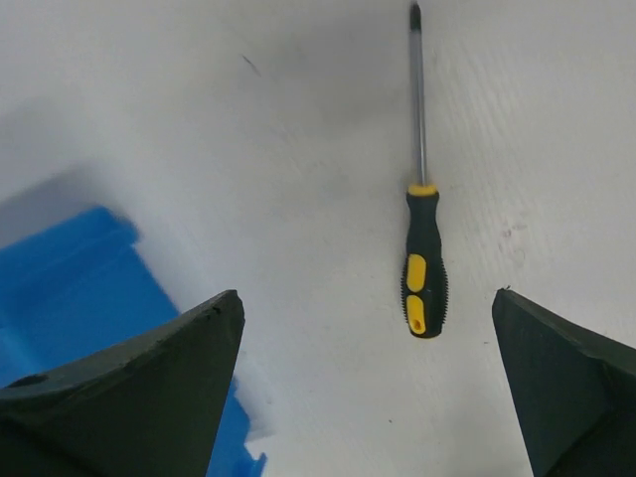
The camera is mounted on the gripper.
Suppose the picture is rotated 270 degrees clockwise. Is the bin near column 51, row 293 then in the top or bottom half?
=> bottom
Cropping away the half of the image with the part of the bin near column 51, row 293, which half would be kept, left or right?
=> right
